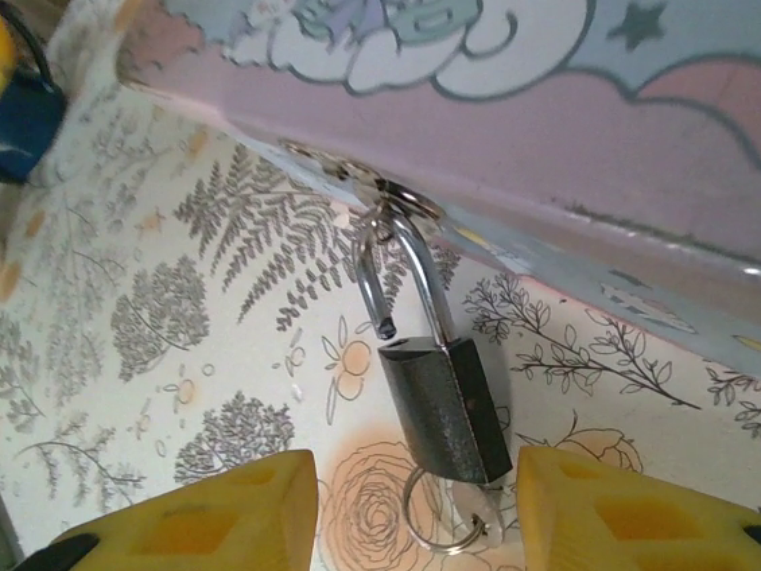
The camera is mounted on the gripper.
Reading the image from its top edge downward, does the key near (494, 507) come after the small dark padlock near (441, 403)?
yes

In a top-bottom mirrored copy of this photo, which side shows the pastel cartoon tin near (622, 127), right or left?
right

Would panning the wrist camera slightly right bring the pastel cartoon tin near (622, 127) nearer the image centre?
yes

